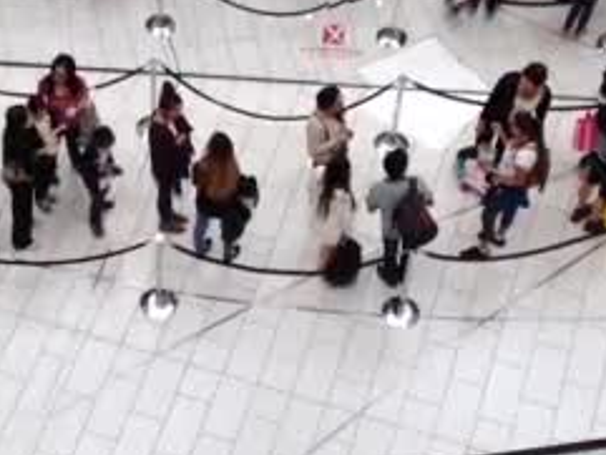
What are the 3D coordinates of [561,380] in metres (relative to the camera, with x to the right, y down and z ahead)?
(1.79, 1.07, 10.37)

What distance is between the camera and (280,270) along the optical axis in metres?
10.8

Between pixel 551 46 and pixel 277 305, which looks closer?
pixel 277 305

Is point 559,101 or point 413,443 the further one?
point 559,101

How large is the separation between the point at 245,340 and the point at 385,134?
2.45 m

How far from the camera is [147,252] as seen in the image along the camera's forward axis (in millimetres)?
10812

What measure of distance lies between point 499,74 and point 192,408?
4430 mm

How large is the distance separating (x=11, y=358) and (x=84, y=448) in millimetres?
921

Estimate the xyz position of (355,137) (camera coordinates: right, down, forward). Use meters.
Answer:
(0.42, -0.73, 11.92)

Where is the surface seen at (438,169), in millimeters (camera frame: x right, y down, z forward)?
(1074, -459, 11776)

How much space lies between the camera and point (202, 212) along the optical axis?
33.5 feet

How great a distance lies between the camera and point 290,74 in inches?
491

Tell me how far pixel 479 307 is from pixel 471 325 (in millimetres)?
178

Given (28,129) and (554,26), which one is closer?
(28,129)

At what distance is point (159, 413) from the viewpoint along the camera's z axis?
32.3 ft

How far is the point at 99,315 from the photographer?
10.4 m

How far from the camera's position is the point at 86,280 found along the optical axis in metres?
10.6

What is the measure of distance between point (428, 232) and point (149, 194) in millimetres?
2353

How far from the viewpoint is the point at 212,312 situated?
10.5 metres

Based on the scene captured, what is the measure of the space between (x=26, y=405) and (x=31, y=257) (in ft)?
4.43

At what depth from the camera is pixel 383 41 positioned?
1278 cm
